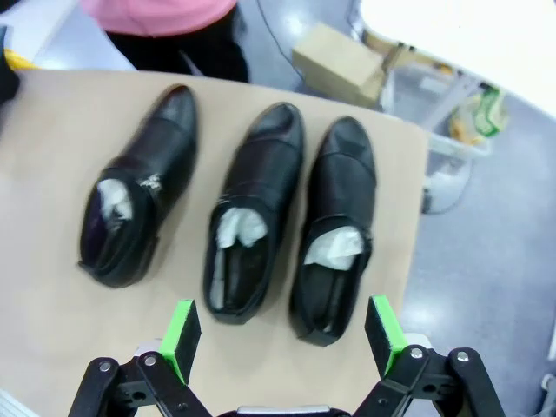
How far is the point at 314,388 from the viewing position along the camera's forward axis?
34.9 centimetres

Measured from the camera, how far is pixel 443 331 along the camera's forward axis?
1.220m

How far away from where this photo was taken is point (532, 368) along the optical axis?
116.4 cm

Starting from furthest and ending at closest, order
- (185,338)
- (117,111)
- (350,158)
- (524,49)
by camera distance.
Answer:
(524,49) → (117,111) → (350,158) → (185,338)

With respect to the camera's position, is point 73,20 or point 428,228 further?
point 73,20

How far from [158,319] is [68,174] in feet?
0.842

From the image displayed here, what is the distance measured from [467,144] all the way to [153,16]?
1.374 m

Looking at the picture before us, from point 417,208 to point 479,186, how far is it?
49.94 inches

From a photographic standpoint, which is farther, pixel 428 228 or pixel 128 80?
pixel 428 228

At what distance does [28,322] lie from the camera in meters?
0.356

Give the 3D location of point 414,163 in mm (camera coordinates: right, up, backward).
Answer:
(185, 65, -402)

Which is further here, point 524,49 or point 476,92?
point 476,92

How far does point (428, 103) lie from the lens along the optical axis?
137.4 centimetres

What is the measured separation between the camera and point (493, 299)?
1242mm

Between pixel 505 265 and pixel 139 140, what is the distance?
5.344 ft

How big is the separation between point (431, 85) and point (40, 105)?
1.522m

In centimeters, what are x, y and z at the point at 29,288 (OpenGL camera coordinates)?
(-38.7, -12.0, -36.6)

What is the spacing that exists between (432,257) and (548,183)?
0.973 meters

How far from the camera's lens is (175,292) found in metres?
0.370

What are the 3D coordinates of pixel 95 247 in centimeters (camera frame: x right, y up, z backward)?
(-19.8, -3.9, -29.8)

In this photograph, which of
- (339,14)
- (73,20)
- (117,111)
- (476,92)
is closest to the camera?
(117,111)

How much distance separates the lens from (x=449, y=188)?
135.5 cm

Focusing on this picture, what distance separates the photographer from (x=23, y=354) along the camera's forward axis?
345 millimetres
